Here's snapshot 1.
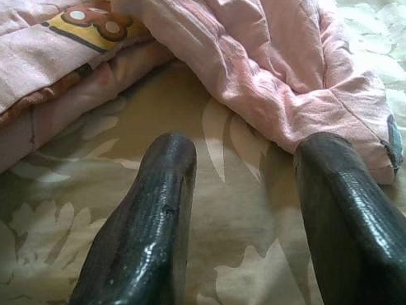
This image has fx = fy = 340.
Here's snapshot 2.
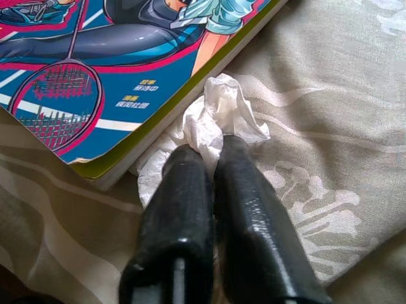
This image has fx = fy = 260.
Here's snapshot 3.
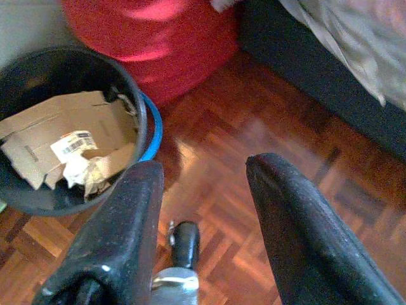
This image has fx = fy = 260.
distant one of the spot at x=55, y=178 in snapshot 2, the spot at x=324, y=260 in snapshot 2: spot at x=55, y=178 in snapshot 2
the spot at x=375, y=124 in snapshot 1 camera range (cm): 17.2
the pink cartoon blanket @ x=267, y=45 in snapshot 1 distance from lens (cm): 21.2
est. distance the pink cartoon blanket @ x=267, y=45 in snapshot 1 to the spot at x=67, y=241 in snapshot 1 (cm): 16.8
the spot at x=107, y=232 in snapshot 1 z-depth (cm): 6.3
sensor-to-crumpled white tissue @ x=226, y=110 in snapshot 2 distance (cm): 11.2
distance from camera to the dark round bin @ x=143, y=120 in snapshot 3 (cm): 40.6
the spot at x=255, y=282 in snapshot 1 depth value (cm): 17.5
